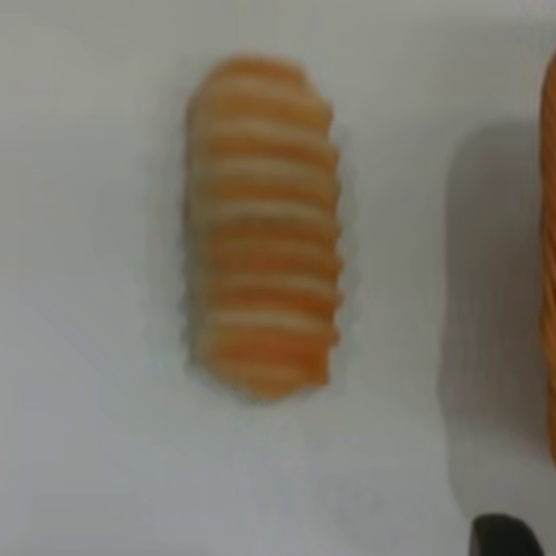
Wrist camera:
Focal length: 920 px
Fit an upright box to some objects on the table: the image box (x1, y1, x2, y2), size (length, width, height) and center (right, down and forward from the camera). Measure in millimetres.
- striped bread roll: [186, 57, 341, 398]; [141, 59, 42]; [-6, -19, 383] mm

